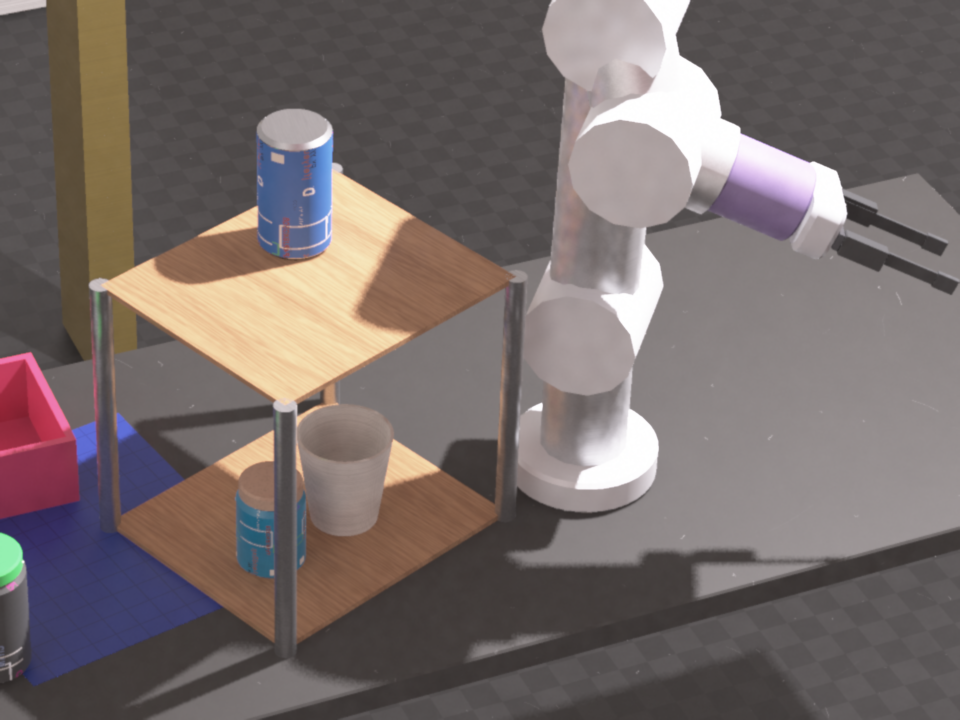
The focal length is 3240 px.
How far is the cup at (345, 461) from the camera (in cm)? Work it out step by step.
True size ≈ 12.1 cm
Opposite edges: (345, 404), (345, 535)
Apparent size = 535 - 404 = 131 px
Distance from the camera = focal length × true size / apparent size = 3240 × 12.1 / 131 = 299.3 cm
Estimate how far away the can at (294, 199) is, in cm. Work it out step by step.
True size ≈ 13.3 cm
Opposite edges: (294, 109), (294, 259)
Apparent size = 259 - 109 = 150 px
Distance from the camera = focal length × true size / apparent size = 3240 × 13.3 / 150 = 287.3 cm
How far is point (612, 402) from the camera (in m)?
3.01
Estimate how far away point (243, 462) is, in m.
3.08
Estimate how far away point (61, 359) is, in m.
4.57
